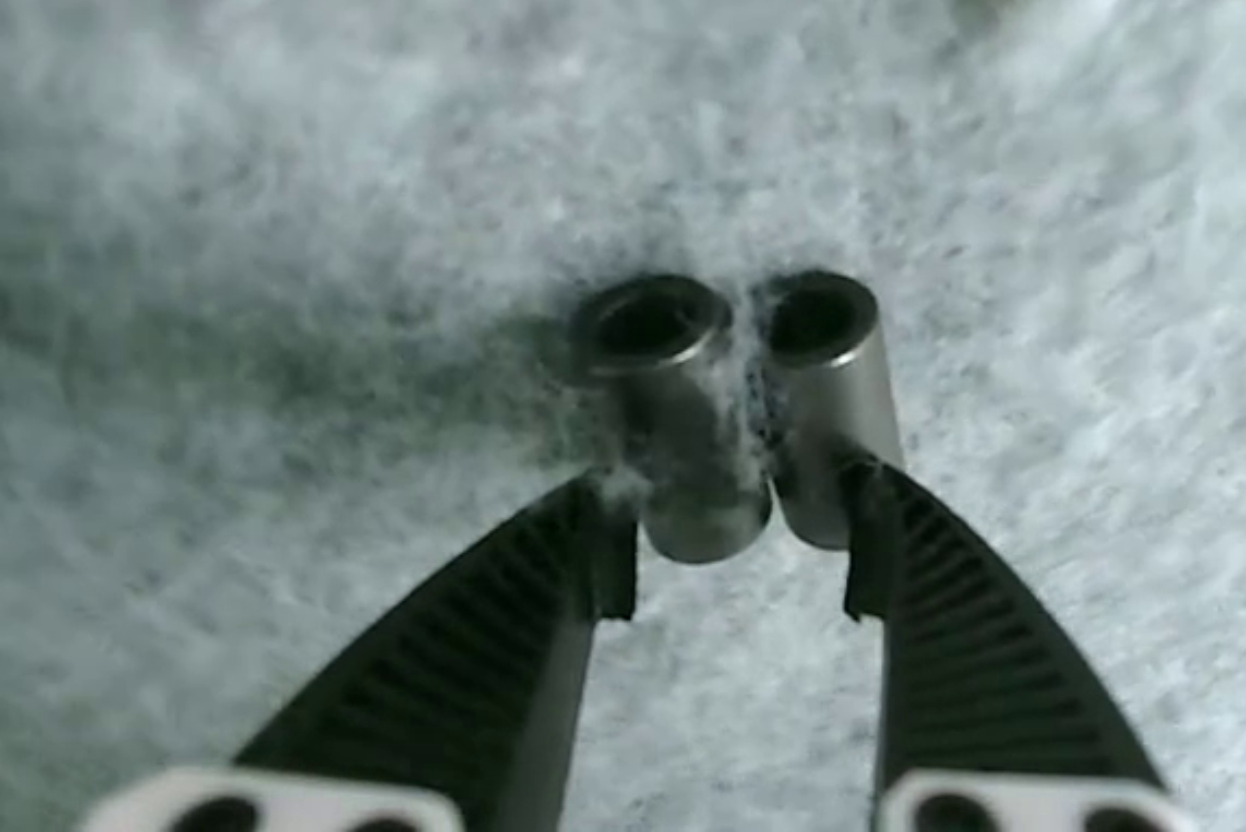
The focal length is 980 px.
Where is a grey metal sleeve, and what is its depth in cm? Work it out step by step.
Position in the image: (653, 335)
Edges: (642, 277), (701, 561)
Size in the image = √((701 − 642)² + (561 − 277)²) = 290 px
Physical size ≈ 3.4 cm
Distance = focal length × physical size / size in the image = 980 × 3.4 / 290 = 11.5 cm
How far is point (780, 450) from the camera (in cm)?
11.6
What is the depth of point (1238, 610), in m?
0.171
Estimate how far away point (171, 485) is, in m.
0.118
